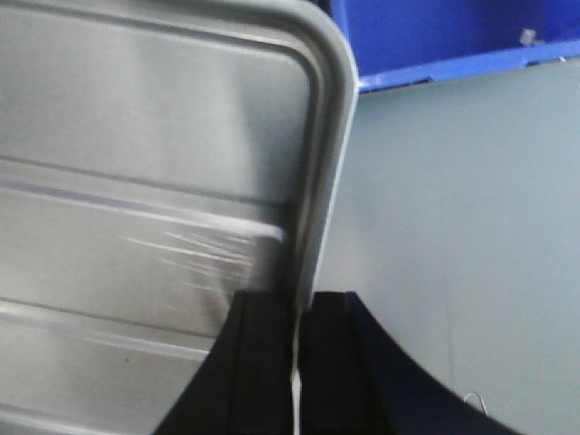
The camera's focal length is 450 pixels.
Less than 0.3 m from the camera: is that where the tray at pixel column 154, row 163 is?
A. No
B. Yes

B. Yes

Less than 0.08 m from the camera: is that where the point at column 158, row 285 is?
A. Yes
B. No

B. No

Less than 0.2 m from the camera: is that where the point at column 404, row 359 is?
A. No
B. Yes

B. Yes

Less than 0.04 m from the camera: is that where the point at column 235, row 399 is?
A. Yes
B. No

B. No

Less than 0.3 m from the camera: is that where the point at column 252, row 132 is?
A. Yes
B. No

A. Yes

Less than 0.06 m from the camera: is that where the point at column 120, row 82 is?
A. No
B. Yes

A. No

